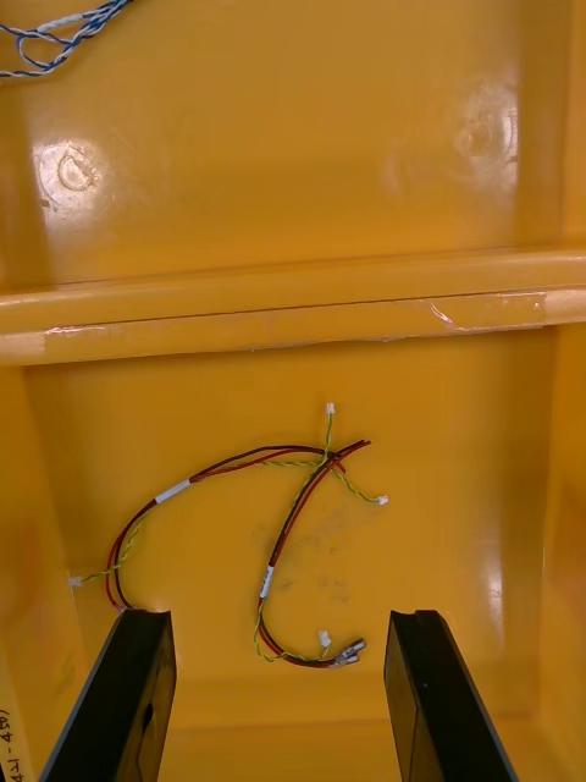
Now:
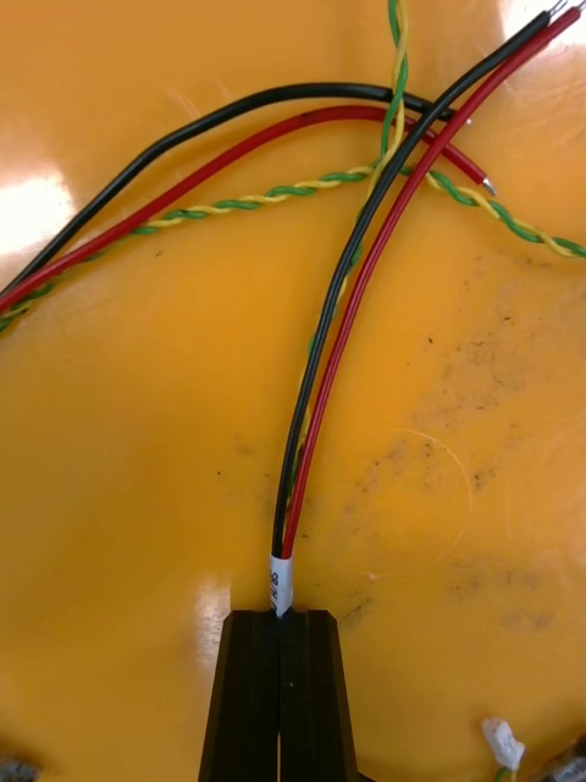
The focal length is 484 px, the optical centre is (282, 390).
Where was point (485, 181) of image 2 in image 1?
[346, 473]
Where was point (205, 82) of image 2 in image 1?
[278, 433]
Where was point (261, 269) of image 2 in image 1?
[281, 481]
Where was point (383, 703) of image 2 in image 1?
[288, 619]
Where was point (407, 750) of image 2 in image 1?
[292, 638]
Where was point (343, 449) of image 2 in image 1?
[293, 533]
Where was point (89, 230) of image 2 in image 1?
[235, 460]
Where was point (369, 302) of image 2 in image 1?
[309, 495]
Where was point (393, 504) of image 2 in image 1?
[304, 553]
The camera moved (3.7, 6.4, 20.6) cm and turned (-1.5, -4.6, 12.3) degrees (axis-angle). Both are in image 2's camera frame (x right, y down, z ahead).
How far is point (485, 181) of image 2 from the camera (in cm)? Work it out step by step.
Match in image 1: (346, 473)
Lens distortion: small
Corrected for the turn = (346, 473) rotated by (1.5, 4.6, -12.3) degrees = (401, 441)
Disparity in y = 441 - 181 = 260 px
Pixels from centre = 441 - 390 = 51 px
Depth = (focal length * move down - pixels from centre * move ahead) / disparity = (484 * 6.4 - 51 * 20.6) / 260 = (3097.6 - 1050.6) / 260 = 2047 / 260 = 7.9 cm
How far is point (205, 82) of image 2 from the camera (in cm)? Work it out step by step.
Match in image 1: (278, 433)
Lens distortion: small
Corrected for the turn = (278, 433) rotated by (1.5, 4.6, -12.3) degrees = (325, 416)
Disparity in y = 416 - 82 = 334 px
Pixels from centre = 416 - 390 = 26 px
Depth = (focal length * move down - pixels from centre * move ahead) / disparity = (484 * 6.4 - 26 * 20.6) / 334 = (3097.6 - 535.6) / 334 = 2562 / 334 = 7.7 cm
